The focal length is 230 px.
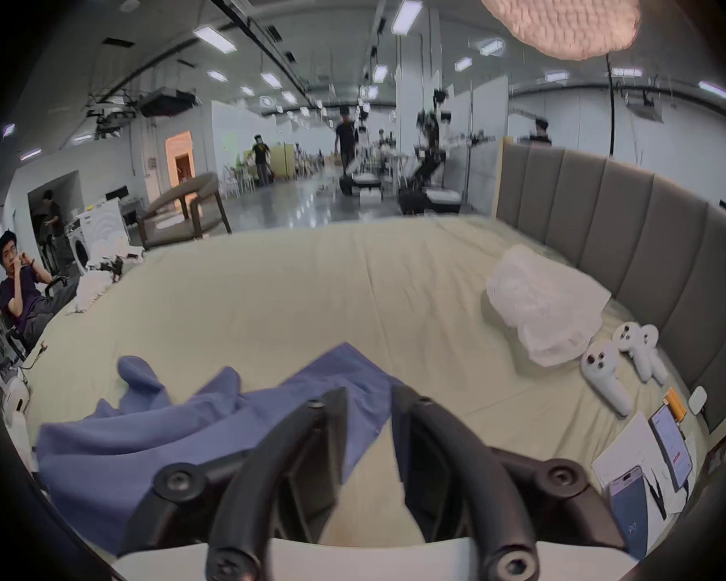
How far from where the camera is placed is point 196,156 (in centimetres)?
493.8

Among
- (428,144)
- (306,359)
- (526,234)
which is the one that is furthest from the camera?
(428,144)

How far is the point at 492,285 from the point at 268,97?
8375 mm

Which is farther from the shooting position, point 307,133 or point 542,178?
point 307,133

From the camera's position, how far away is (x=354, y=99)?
570.0cm

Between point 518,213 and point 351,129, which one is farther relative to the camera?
point 351,129

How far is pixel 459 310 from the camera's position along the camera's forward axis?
0.394m

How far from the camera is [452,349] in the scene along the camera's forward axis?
1.050 ft

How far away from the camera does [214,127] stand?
15.106 feet

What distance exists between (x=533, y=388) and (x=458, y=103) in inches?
157.92

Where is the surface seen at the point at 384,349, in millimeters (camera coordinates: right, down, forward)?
(30, 85, 327)

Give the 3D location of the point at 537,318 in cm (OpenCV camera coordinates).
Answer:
(26.4, 4.4, 28.8)

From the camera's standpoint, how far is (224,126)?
4.946m

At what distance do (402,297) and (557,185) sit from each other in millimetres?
626

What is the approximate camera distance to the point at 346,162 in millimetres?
3659

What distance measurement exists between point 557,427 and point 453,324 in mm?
228

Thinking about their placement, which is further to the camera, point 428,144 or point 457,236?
point 428,144

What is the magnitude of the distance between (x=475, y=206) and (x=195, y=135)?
741.8cm

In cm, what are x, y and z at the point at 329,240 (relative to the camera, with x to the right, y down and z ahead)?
(-10.3, -15.4, 70.1)

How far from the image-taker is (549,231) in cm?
57.9

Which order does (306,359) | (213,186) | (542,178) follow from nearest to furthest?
(306,359), (542,178), (213,186)

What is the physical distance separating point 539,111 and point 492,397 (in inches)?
298.49

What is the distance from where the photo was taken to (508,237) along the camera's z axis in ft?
2.251
